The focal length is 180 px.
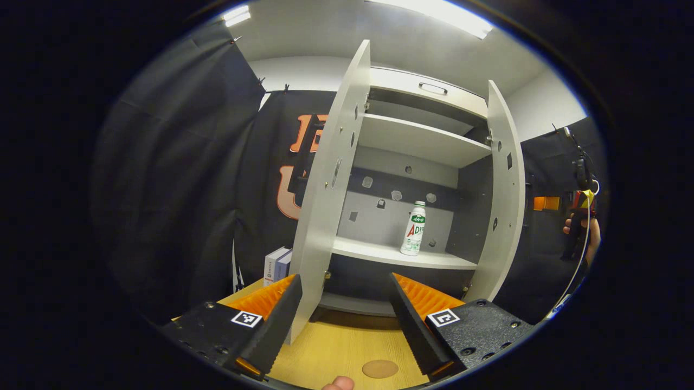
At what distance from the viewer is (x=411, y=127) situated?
0.475 metres

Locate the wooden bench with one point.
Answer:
[335,346]

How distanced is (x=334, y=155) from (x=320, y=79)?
4.295ft

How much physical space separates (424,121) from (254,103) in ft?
3.344

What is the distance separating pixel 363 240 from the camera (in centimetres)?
70.8

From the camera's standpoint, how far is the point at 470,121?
49.0 centimetres

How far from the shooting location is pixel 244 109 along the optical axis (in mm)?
773

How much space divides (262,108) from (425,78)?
103.8cm

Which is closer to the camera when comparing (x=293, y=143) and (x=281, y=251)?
(x=281, y=251)

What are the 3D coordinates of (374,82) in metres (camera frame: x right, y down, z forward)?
(0.103, -0.465, 0.481)

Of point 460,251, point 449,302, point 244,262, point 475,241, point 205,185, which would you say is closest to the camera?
point 449,302

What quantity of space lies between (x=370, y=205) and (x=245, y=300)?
661 millimetres

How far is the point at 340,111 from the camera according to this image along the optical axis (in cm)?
21.7

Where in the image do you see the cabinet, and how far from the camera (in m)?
(417, 141), 0.556 m

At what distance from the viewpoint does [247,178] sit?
894 millimetres

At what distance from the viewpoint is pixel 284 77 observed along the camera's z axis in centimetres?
109.5

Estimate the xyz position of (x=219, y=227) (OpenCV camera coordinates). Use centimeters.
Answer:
(-68.4, 18.1, 74.8)

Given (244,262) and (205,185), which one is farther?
(244,262)

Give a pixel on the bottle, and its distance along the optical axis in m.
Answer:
[414,228], 0.511 m

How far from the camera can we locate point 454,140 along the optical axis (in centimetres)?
46.3
